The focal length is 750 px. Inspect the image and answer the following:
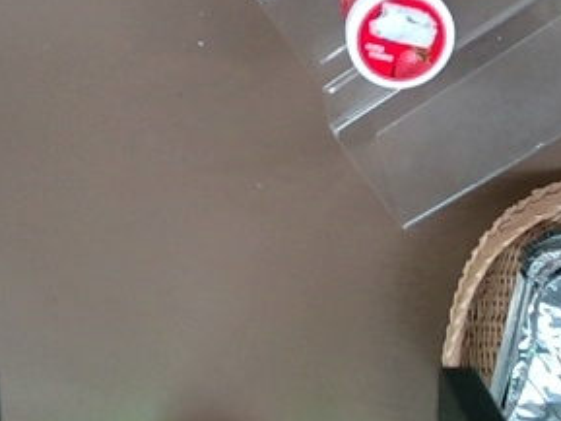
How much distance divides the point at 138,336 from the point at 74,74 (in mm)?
243

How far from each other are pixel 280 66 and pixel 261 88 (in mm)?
22

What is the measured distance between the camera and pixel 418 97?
415 mm

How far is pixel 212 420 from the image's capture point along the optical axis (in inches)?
28.18

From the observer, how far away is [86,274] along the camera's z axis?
645 mm

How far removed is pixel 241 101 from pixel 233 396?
0.933 feet

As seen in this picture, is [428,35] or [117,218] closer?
[428,35]

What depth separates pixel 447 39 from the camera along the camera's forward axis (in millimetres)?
373

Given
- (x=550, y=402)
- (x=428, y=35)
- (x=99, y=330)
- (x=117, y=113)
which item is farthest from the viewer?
(x=99, y=330)

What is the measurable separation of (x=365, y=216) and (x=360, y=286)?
0.067 metres

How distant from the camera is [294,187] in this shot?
603 millimetres

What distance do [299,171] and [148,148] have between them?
121 mm

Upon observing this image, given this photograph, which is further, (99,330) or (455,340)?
(99,330)

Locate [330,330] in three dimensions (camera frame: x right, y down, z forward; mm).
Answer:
(43, 102, 668)

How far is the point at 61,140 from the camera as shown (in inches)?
23.11

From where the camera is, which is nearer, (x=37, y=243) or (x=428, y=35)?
(x=428, y=35)

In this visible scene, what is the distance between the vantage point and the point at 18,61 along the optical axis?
556 millimetres

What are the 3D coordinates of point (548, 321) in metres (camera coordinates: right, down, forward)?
(0.197, 0.080, 0.567)

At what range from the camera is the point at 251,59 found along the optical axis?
55.5 centimetres

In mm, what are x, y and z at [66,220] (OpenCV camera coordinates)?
(-176, 7, 621)

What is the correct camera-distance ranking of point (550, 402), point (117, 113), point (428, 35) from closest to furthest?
point (428, 35) < point (117, 113) < point (550, 402)

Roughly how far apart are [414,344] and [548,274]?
0.168 m

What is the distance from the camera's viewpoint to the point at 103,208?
615 millimetres
